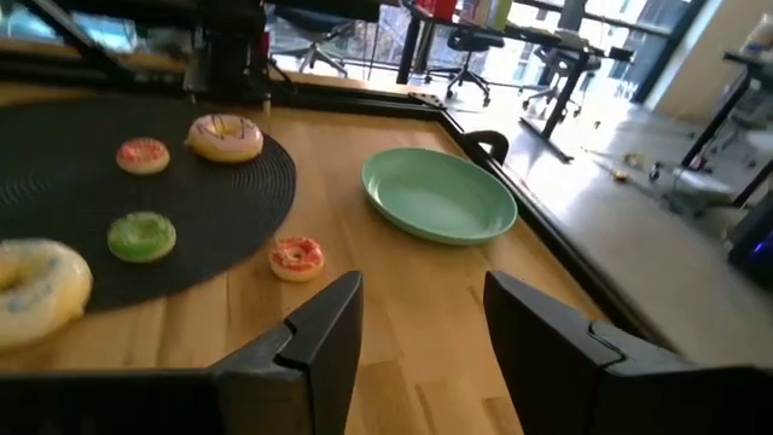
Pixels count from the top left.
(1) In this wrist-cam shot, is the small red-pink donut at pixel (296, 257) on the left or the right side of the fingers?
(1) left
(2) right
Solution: (1) left
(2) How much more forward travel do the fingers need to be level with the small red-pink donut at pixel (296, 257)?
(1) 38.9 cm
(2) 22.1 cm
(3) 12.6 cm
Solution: (2) 22.1 cm
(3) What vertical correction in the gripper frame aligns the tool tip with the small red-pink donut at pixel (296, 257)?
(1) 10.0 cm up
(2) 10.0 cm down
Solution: (2) 10.0 cm down
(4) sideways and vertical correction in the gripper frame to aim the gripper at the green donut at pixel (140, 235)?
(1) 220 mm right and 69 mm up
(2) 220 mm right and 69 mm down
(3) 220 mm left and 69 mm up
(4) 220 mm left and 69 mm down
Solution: (4) 220 mm left and 69 mm down
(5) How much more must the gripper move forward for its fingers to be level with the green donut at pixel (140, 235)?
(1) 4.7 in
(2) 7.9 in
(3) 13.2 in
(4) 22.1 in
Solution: (2) 7.9 in
